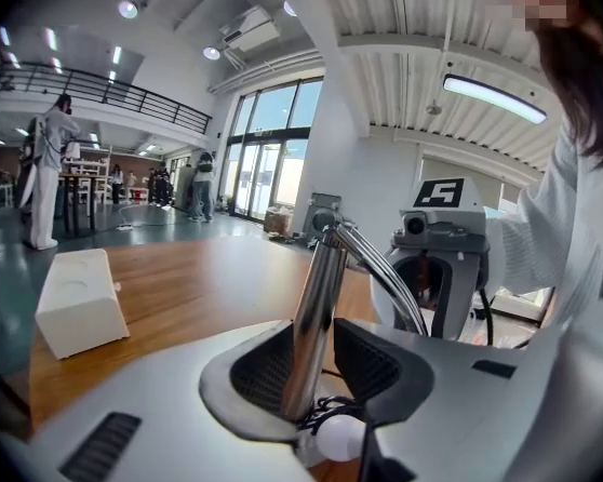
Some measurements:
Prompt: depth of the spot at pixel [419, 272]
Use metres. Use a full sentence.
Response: The distance between the lens and the spot at pixel [419, 272] is 0.15 m.

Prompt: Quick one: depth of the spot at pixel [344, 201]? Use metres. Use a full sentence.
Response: The range from the camera to the spot at pixel [344, 201] is 3.19 m.

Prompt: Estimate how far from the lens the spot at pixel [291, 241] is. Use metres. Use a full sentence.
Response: The spot at pixel [291, 241] has a depth from the camera of 3.33 m.

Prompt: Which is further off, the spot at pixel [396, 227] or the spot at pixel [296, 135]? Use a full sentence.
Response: Out of the spot at pixel [396, 227] and the spot at pixel [296, 135], the one further from the camera is the spot at pixel [296, 135].

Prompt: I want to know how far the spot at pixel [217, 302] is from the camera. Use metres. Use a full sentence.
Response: Looking through the camera, the spot at pixel [217, 302] is about 0.38 m away.

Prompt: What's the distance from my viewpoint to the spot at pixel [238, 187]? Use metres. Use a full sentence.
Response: The camera is separated from the spot at pixel [238, 187] by 5.03 m.

